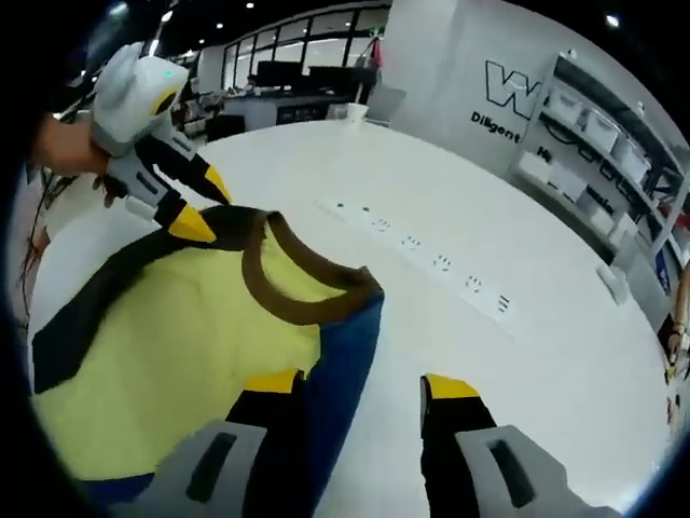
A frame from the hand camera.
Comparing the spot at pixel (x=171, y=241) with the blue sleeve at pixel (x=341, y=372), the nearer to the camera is the blue sleeve at pixel (x=341, y=372).
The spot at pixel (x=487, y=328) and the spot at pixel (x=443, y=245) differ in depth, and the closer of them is the spot at pixel (x=487, y=328).
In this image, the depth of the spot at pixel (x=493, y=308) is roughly 20.6 cm.
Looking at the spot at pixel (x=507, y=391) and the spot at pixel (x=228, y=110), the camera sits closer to the spot at pixel (x=507, y=391).
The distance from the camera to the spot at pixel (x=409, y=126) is 207.4 cm.
